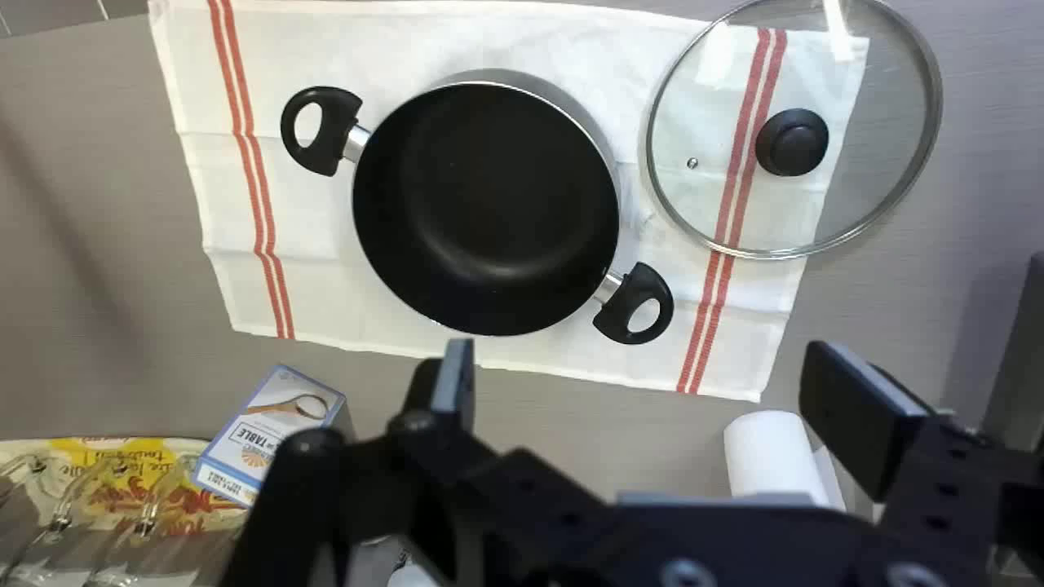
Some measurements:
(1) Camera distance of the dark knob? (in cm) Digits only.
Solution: 50.4
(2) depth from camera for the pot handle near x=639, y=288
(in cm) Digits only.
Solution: 55.0
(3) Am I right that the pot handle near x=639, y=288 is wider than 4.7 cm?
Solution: yes
